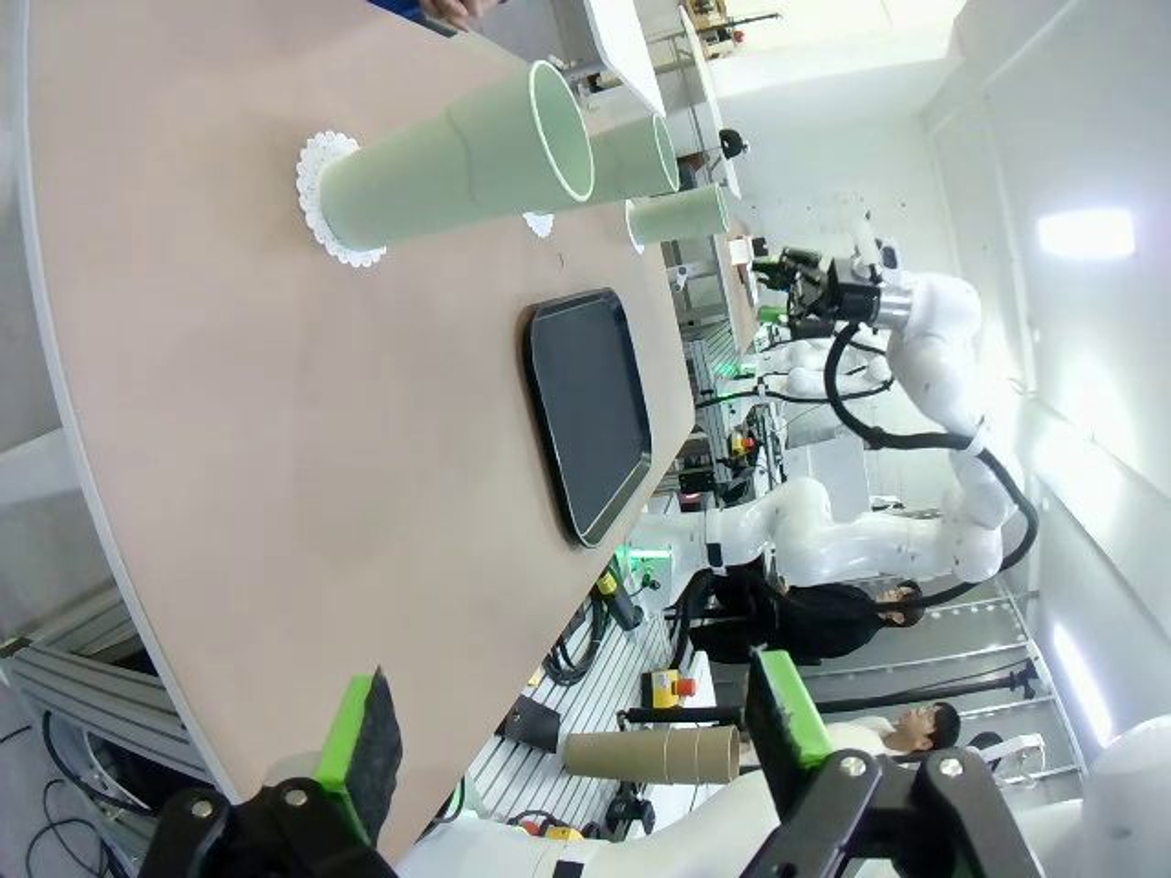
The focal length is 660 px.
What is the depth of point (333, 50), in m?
0.40
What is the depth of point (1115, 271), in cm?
247.8
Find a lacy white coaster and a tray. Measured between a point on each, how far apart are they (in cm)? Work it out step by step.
Lacy white coaster: at (322, 147), depth ≈ 38.3 cm
Tray: at (579, 348), depth ≈ 75.9 cm
Difference in the image plane ≈ 18.4 cm
Depth difference = 75.9 − 38.3 = 37.6 cm
Distance = √(difference in the image plane² + depth difference²) = √(18.4² + 37.6²) = 41.9 cm
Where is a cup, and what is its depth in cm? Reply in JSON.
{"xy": [505, 150], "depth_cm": 32.7}
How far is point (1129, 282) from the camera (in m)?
2.37
